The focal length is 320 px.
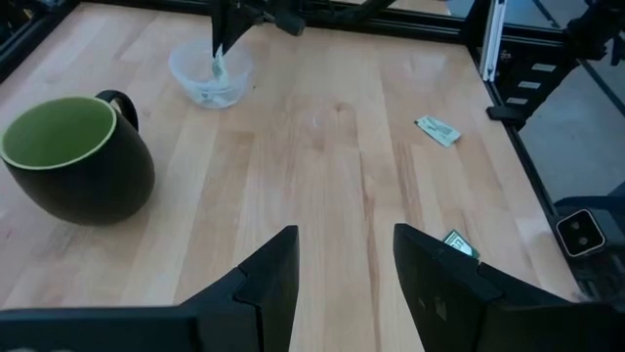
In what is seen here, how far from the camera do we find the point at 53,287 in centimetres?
28.2

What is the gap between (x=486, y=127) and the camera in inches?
18.66

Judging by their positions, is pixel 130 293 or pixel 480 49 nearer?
pixel 130 293

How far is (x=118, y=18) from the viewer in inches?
21.29

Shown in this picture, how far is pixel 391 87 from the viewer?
1.661 feet

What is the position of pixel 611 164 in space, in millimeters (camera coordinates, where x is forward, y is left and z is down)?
(1646, -1562, -76)

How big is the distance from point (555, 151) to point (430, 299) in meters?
2.031

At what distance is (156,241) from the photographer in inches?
12.53

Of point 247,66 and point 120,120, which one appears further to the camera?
point 247,66

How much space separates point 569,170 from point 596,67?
1186mm

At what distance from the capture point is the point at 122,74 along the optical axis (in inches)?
18.05

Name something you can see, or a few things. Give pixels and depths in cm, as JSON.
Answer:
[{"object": "mug", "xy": [73, 161], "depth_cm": 24.0}]

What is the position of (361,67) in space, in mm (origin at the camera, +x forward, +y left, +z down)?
(531, -79, -187)

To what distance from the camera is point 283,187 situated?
37.4cm

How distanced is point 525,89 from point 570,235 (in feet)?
1.472

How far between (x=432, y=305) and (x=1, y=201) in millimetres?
432

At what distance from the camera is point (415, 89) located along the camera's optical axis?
0.511 m

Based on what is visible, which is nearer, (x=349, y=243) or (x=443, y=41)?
(x=349, y=243)
